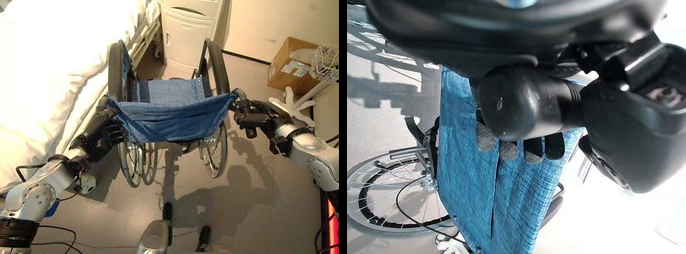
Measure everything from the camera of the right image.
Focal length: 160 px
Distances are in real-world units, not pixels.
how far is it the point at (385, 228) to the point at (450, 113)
~41.5 cm
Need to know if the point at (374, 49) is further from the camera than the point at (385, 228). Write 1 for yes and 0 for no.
1
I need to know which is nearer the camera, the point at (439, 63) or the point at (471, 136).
The point at (439, 63) is closest.
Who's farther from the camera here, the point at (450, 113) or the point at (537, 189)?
The point at (450, 113) is further.
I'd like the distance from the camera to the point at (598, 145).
Maybe 7.0 cm.
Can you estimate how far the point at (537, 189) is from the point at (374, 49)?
~75.8 cm
